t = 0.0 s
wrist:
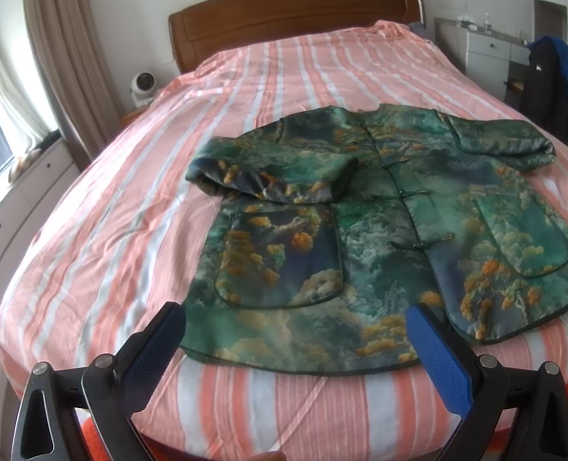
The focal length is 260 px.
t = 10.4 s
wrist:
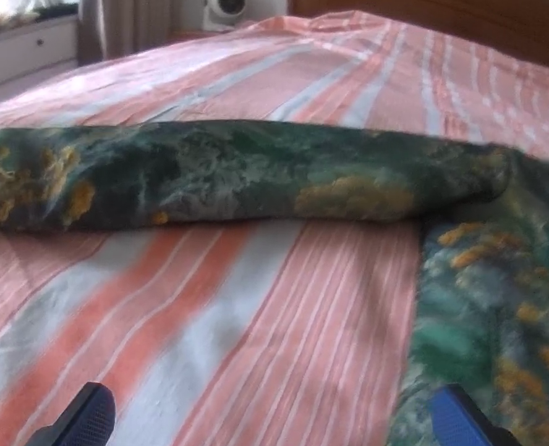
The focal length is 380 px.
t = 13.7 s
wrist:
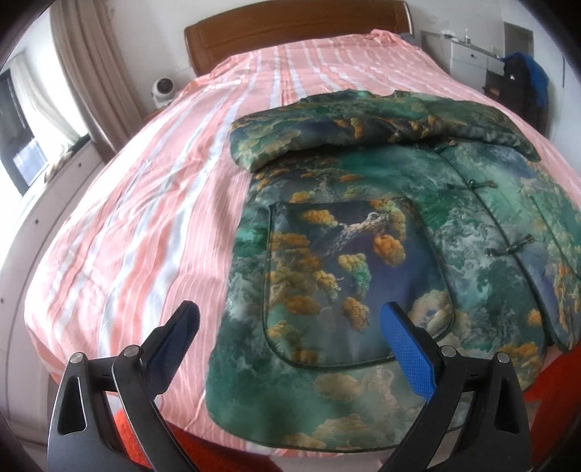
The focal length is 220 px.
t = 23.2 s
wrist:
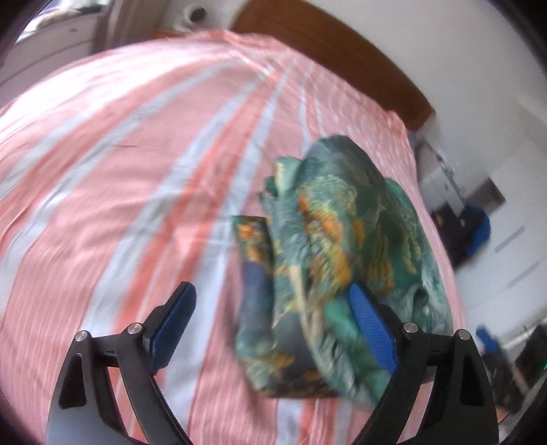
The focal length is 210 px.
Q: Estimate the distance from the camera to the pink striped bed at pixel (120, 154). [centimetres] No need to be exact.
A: 18 cm
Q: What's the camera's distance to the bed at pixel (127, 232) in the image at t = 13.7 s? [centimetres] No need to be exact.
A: 29 cm
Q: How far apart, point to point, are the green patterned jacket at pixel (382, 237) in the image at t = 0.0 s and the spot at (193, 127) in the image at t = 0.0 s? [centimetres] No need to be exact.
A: 64 cm
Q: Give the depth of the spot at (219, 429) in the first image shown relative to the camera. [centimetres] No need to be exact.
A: 18 cm
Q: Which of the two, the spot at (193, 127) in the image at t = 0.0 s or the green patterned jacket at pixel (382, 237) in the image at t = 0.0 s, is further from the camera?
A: the spot at (193, 127) in the image at t = 0.0 s
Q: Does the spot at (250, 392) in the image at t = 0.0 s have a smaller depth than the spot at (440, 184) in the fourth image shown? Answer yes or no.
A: yes
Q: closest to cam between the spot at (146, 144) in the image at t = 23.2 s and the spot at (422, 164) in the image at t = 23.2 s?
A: the spot at (146, 144) in the image at t = 23.2 s
